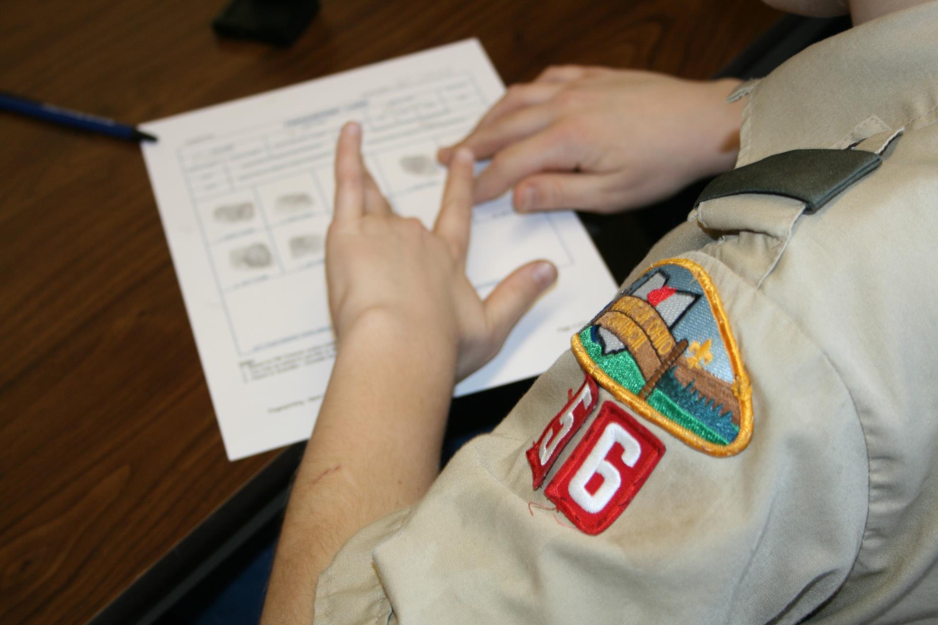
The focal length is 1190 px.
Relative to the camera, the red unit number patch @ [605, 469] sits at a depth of 0.426 metres.
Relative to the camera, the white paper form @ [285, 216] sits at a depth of 0.680 metres.
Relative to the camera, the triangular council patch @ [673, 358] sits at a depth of 0.422 metres.
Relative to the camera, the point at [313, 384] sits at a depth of 0.607 metres.
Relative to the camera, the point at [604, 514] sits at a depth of 0.421 metres.
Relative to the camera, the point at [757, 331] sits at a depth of 0.410 metres.
